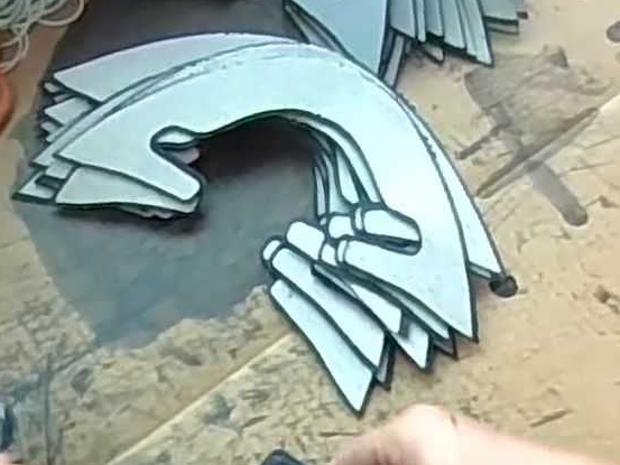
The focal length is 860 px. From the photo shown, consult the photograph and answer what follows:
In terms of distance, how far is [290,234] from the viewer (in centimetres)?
50.1

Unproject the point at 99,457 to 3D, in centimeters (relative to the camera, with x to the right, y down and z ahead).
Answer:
(-11.4, 12.1, 45.4)

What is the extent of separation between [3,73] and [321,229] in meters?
0.228

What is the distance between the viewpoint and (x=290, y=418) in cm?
47.1

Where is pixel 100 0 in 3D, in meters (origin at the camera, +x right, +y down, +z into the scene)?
(-0.144, -0.158, 0.575)

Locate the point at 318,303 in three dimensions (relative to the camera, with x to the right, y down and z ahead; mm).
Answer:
(4, 40, 488)

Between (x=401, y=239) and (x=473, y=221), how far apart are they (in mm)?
48

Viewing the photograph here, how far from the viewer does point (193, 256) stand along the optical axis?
1.665ft

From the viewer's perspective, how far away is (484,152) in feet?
1.812

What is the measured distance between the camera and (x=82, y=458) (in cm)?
45.3

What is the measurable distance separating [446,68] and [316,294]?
190 millimetres

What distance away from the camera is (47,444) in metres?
0.454

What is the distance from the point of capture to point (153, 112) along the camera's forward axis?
0.509 m

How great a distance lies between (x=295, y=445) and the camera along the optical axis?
46.4cm

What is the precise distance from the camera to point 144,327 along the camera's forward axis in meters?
0.484

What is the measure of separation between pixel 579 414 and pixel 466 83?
22.2 centimetres

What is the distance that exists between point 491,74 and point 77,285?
11.88 inches
